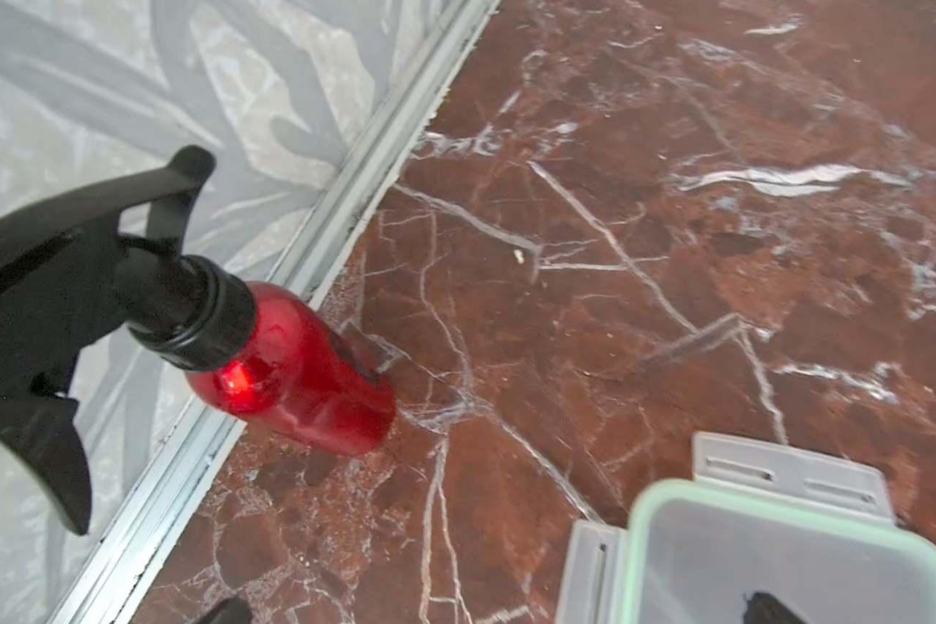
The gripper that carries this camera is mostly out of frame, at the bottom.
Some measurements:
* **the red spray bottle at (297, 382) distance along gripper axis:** 0.09 m.
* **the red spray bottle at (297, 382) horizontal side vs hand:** Left.
